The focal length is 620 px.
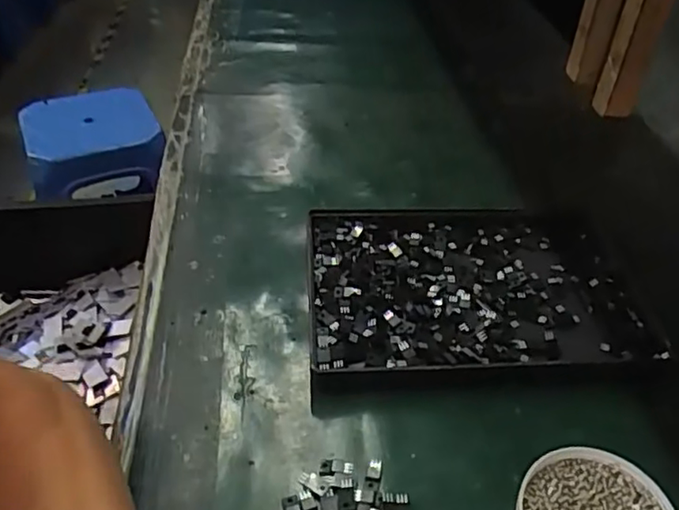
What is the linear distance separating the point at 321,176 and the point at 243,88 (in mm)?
220

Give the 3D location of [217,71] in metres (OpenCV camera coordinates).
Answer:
(-0.176, -0.266, 0.901)

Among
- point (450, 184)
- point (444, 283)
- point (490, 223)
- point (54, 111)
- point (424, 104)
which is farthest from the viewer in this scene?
point (54, 111)

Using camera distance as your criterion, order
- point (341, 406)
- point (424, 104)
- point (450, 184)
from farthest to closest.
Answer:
1. point (424, 104)
2. point (450, 184)
3. point (341, 406)

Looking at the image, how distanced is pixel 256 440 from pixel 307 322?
4.43 inches

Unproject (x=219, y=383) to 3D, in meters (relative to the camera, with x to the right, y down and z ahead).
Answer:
(-0.089, 0.095, 0.466)

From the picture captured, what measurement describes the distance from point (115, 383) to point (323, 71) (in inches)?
20.59

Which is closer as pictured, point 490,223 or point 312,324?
point 312,324

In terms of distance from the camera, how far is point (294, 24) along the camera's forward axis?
103.2 centimetres

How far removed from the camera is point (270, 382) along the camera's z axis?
46.7 cm

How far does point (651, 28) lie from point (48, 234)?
0.797m

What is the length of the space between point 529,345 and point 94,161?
113.5 centimetres

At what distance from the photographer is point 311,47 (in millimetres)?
974

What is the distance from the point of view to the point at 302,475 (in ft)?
1.349

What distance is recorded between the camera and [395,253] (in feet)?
1.851

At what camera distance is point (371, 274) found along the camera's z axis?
0.528 metres

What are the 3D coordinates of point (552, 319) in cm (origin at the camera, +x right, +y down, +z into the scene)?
(18.2, 5.5, 51.8)

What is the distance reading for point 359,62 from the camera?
0.966m

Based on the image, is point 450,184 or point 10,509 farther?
point 450,184

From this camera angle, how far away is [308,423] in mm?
448

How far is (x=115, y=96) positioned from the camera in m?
1.477

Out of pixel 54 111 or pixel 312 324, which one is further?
pixel 54 111

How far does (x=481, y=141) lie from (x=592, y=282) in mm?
277
